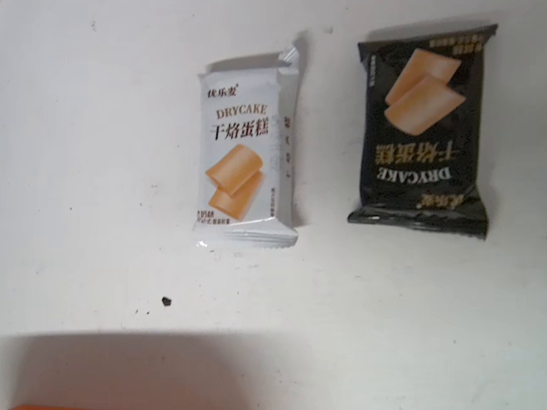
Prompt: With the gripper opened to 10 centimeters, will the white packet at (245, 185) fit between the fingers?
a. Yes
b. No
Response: a

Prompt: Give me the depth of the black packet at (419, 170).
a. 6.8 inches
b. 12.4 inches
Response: a

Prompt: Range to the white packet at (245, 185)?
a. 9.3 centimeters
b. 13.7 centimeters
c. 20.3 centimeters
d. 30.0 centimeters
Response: c

